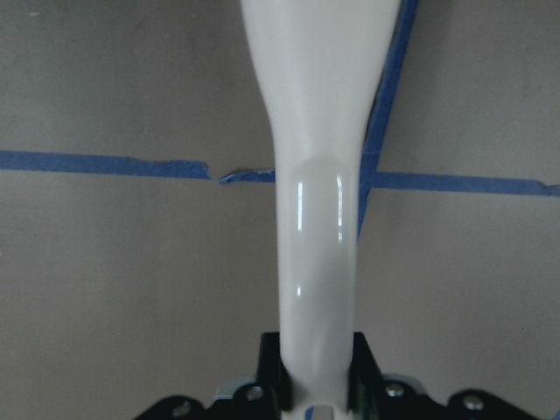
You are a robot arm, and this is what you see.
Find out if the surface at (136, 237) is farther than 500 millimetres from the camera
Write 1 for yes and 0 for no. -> 0
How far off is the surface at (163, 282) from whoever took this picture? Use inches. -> 10
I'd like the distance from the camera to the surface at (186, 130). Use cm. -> 20
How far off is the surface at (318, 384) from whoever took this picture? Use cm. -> 13
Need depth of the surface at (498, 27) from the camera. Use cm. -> 18
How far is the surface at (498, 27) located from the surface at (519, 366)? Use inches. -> 10
